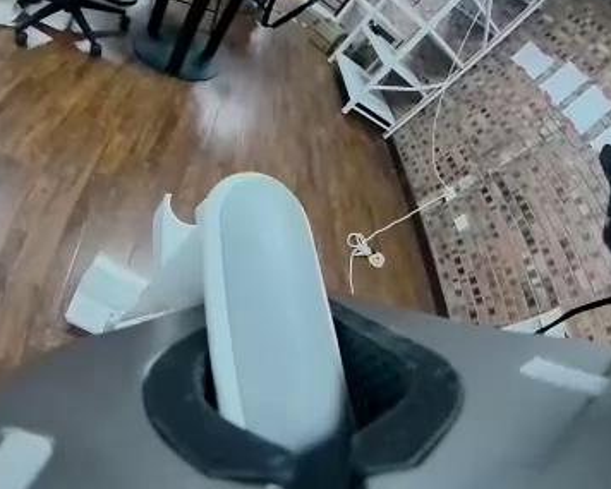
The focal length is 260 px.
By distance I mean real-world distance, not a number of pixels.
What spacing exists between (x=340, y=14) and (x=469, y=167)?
3694 mm

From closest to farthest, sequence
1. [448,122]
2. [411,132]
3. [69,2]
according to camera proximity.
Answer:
[69,2] → [448,122] → [411,132]

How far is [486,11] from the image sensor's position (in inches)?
47.55

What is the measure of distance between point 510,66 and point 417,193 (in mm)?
1260

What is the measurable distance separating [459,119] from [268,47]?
5.696 feet

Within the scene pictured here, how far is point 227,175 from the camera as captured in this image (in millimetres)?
1112

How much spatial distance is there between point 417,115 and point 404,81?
0.52 metres

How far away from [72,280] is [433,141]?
240.5 cm

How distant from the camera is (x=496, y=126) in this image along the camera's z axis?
149.9 centimetres

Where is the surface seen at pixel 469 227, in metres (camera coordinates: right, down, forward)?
(1.118, -0.065, 1.654)

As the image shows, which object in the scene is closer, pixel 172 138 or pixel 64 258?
pixel 64 258

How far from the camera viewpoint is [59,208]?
64.1 centimetres

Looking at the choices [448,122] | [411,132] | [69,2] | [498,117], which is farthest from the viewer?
[411,132]

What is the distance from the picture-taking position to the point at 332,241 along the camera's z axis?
1.39 meters

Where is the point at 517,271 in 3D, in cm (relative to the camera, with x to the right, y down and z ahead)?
(124.6, 23.6, 136.9)

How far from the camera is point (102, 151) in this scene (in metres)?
0.77

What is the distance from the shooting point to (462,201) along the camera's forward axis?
5.602ft

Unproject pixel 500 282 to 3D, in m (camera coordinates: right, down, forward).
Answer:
(1.173, 0.292, 1.446)

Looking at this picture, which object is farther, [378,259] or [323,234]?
[378,259]

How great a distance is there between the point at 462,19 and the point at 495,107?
1.14 meters

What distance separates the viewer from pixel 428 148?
1.98m

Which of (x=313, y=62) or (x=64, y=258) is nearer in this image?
(x=64, y=258)

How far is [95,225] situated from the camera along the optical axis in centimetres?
71.2
